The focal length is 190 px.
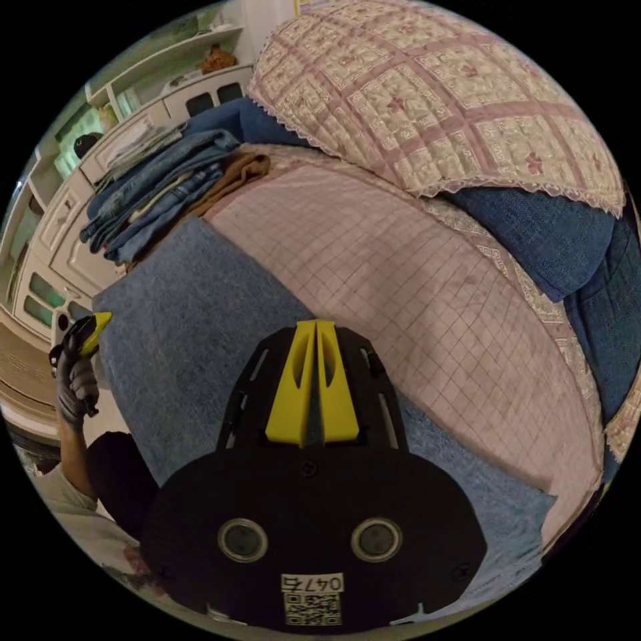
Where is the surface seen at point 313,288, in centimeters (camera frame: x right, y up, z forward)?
(-0.9, 6.0, 29.6)

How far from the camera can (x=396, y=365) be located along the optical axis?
0.243 m

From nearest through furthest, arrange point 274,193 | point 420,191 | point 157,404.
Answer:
point 157,404 → point 420,191 → point 274,193

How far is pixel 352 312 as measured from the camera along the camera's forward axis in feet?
0.905

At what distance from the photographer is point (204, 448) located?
0.219 m

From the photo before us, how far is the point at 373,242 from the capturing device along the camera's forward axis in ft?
1.046

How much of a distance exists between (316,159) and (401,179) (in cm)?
30.7

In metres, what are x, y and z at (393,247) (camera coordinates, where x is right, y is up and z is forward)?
(0.136, 0.143, 0.311)

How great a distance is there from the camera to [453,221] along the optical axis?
0.333m

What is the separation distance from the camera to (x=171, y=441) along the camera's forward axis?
0.224 m

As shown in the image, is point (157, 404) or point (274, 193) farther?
point (274, 193)

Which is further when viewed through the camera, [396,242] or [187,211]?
[187,211]

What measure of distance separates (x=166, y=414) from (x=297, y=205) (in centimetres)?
49.7

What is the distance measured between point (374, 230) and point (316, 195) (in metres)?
0.178

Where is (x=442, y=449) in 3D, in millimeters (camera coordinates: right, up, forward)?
(165, -165, 187)

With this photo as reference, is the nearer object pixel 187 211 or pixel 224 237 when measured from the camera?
pixel 224 237

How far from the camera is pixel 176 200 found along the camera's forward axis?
1.299ft

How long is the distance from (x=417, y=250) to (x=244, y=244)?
0.340m

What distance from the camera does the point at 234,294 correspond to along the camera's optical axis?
304 millimetres

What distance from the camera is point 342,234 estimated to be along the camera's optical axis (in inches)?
13.03

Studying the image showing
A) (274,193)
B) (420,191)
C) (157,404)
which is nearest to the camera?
(157,404)

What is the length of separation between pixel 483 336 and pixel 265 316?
35.6 centimetres

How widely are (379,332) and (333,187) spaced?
38.2 cm
